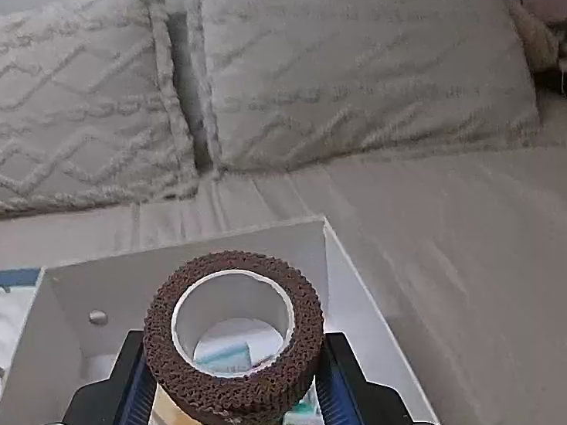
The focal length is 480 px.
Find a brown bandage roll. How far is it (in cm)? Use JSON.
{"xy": [248, 401], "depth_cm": 9.7}
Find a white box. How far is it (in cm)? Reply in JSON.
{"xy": [63, 352], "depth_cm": 40.4}
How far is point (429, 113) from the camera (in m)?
0.80
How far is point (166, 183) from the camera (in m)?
0.81
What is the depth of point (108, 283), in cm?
42.3
